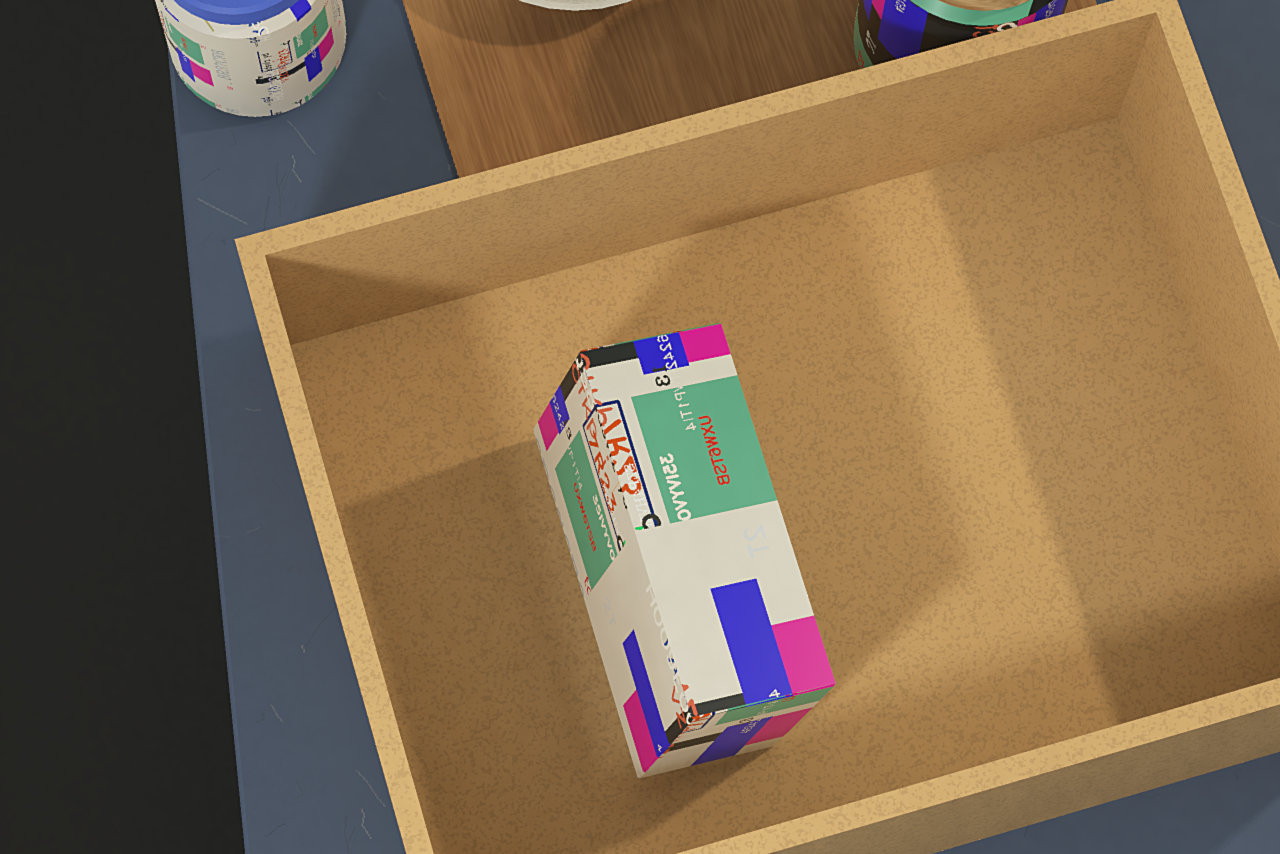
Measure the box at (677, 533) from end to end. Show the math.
Actual span ≈ 17.9 cm
Endpoints: (620, 343), (743, 752)
Apparent span = sqrt((743 - 620)^2 + (752 - 343)^2) = 427 px
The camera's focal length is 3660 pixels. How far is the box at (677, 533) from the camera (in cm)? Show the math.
Distance from the camera = focal length * actual span / apparent span = 3660 * 17.9 / 427 = 153.4 cm
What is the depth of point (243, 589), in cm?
155.8
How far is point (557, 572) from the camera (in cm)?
155.9
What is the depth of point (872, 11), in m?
1.56
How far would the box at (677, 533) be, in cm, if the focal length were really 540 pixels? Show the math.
Distance from the camera = focal length * actual span / apparent span = 540 * 17.9 / 427 = 22.6 cm
